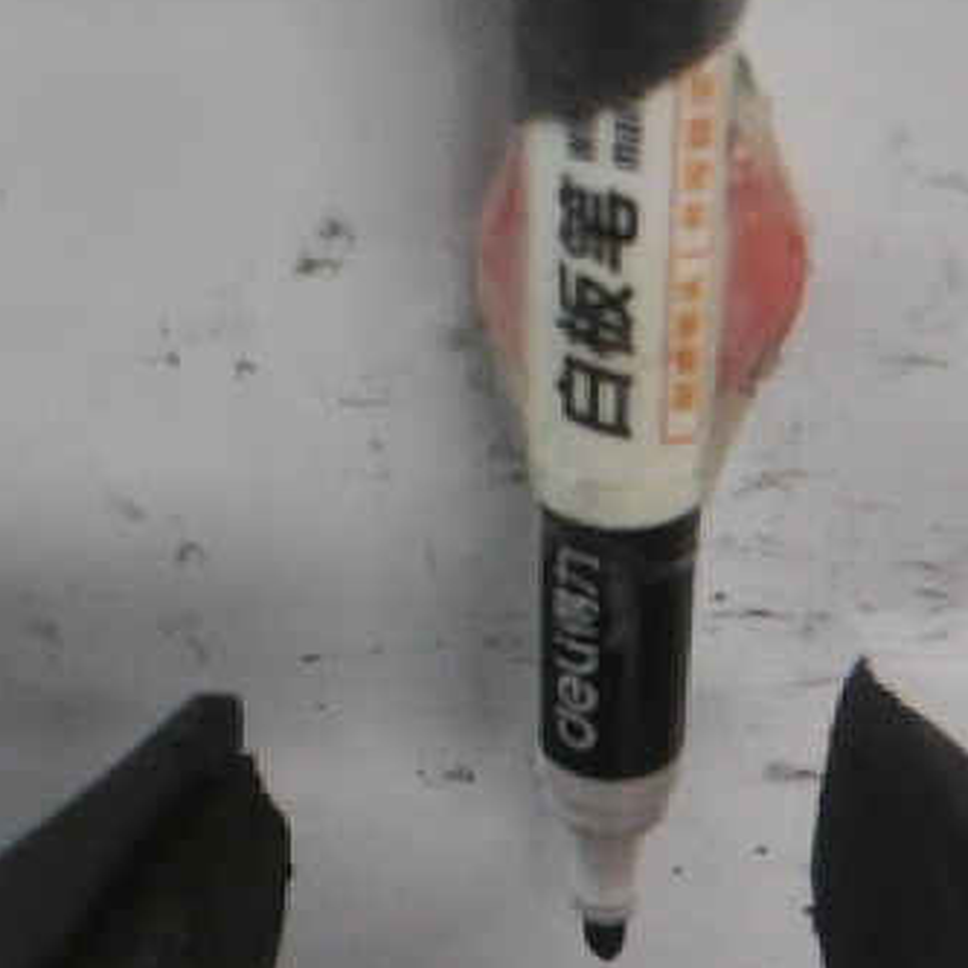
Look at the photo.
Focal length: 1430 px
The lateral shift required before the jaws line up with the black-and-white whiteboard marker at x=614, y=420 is 0.5 centimetres right.
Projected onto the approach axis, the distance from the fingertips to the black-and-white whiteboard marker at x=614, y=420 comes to 1.3 centimetres.
